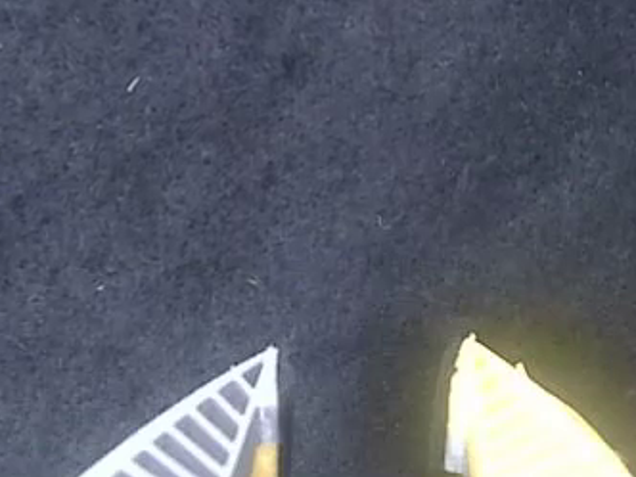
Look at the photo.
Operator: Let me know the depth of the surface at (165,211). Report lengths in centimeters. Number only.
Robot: 16
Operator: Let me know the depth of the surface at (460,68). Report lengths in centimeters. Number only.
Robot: 16
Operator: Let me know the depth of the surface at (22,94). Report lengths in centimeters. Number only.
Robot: 16
